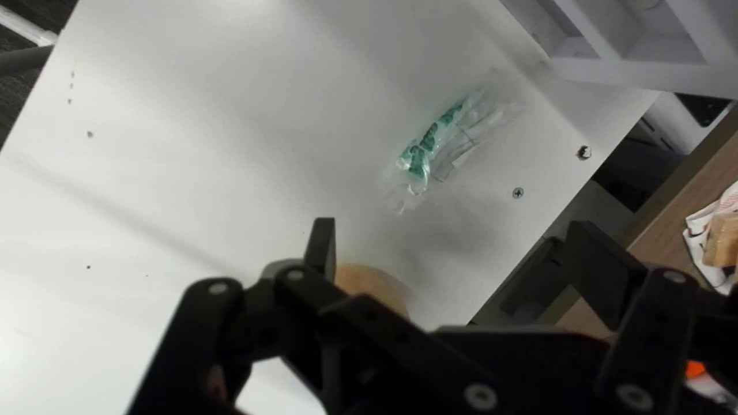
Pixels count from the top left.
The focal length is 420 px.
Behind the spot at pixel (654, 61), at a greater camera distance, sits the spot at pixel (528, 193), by 107 mm.
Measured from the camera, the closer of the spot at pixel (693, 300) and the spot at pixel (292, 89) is the spot at pixel (693, 300).
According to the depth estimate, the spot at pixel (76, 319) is 249 mm from the camera.
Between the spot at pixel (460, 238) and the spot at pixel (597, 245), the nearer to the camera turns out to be the spot at pixel (597, 245).
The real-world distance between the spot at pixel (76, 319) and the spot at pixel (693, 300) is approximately 294 mm.
